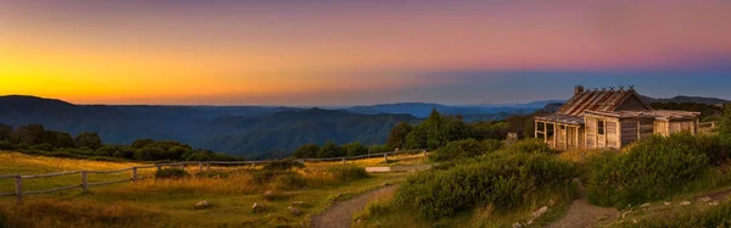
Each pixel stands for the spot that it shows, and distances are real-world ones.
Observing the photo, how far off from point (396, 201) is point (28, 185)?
671 inches

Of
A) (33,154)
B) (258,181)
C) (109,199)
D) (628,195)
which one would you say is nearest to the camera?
(628,195)

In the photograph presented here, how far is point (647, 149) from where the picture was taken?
13852 millimetres

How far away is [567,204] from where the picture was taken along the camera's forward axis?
12.9 m

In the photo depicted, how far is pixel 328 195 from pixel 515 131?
144 feet

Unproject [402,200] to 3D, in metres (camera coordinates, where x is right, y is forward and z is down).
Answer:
(1.09, 14.53, 2.54)

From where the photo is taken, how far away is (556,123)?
3397cm

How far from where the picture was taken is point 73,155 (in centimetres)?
4872

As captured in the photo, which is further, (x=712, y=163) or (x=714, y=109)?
(x=714, y=109)

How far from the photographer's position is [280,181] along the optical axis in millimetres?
22609

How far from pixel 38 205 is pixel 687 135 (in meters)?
19.5

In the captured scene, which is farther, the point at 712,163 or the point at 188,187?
the point at 188,187

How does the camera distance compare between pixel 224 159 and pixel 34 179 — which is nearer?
pixel 34 179

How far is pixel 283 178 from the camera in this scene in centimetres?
2292

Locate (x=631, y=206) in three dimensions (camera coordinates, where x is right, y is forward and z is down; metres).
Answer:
(6.30, 11.72, 2.19)

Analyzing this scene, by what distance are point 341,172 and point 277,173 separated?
3262mm

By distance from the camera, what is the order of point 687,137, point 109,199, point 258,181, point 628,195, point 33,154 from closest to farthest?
point 628,195, point 687,137, point 109,199, point 258,181, point 33,154

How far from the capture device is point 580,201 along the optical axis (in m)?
13.0

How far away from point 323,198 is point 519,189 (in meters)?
8.51

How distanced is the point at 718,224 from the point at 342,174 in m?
18.2

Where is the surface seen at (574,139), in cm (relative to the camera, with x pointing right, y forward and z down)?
(1396, 3309, 171)

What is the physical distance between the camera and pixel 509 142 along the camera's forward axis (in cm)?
3609

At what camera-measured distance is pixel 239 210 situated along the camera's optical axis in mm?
16797
